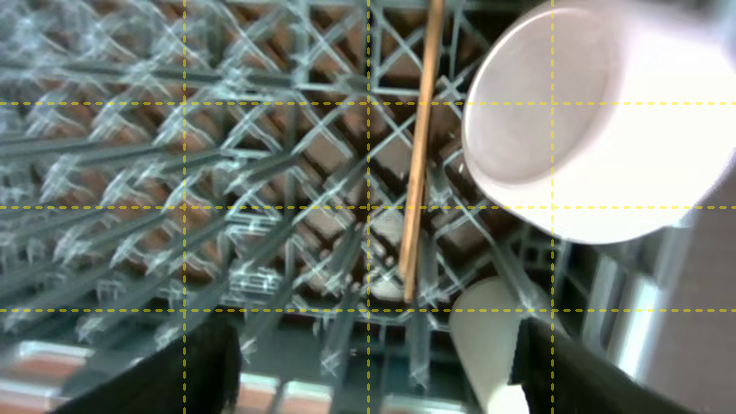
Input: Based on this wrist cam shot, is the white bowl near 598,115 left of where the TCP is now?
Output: no
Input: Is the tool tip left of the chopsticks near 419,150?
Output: yes
